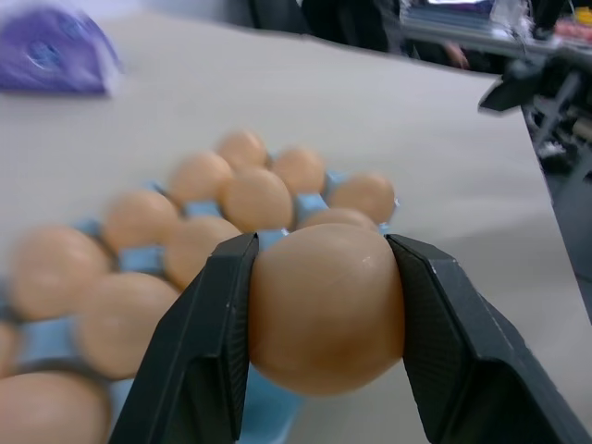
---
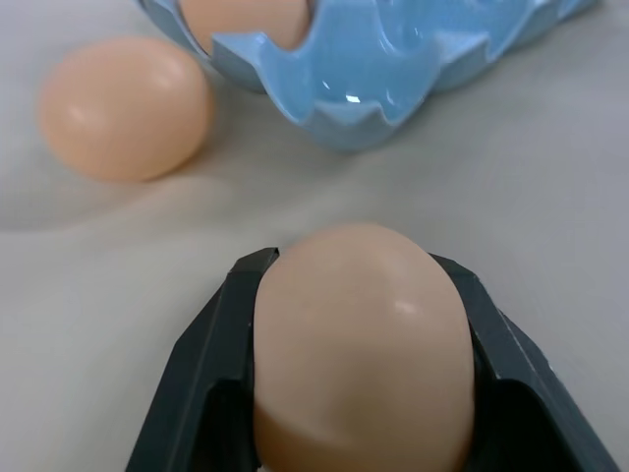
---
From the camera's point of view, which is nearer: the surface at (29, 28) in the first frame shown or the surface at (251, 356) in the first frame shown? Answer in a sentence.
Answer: Between the surface at (29, 28) in the first frame shown and the surface at (251, 356) in the first frame shown, the one that comes first in depth is the surface at (251, 356) in the first frame shown.
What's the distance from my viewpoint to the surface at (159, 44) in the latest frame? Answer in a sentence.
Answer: Measured from the camera, the surface at (159, 44) in the latest frame is 11 cm away.
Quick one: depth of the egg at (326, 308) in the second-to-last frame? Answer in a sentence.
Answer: The camera depth at the egg at (326, 308) in the second-to-last frame is 8 cm.
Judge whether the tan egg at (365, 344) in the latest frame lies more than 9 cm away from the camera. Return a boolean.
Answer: false
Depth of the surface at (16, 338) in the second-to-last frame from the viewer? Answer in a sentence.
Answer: The surface at (16, 338) in the second-to-last frame appears at a camera distance of 14 cm.
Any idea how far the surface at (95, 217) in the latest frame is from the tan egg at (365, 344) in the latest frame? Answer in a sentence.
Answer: The distance of the surface at (95, 217) in the latest frame from the tan egg at (365, 344) in the latest frame is about 9 cm.
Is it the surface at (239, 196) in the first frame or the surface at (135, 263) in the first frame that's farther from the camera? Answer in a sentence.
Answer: Checking the surface at (239, 196) in the first frame against the surface at (135, 263) in the first frame, the farther from the camera turns out to be the surface at (239, 196) in the first frame.
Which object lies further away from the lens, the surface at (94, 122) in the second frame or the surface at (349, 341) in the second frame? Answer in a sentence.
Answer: Given the surface at (94, 122) in the second frame and the surface at (349, 341) in the second frame, the farther one from the lens is the surface at (94, 122) in the second frame.
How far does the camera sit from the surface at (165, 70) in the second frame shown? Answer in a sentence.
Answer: The distance from the camera to the surface at (165, 70) in the second frame shown is 11 cm.
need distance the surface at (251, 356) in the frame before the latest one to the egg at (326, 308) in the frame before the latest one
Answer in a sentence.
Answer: The segment joining the surface at (251, 356) in the frame before the latest one and the egg at (326, 308) in the frame before the latest one has a length of 2 cm.
